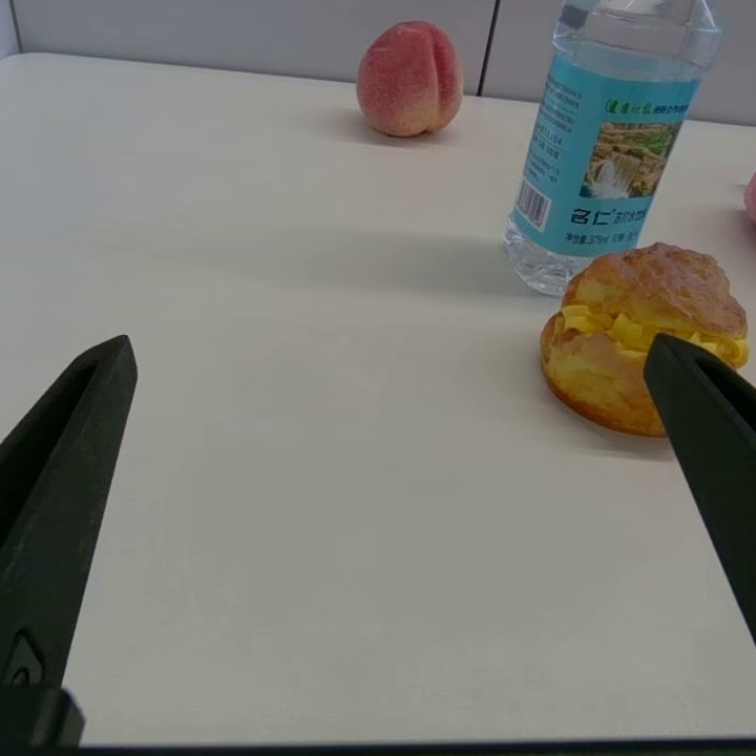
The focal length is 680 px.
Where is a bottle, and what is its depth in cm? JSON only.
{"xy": [634, 45], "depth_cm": 27.5}
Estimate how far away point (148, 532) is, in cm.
21.5
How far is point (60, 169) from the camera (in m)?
0.413
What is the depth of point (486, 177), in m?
0.457
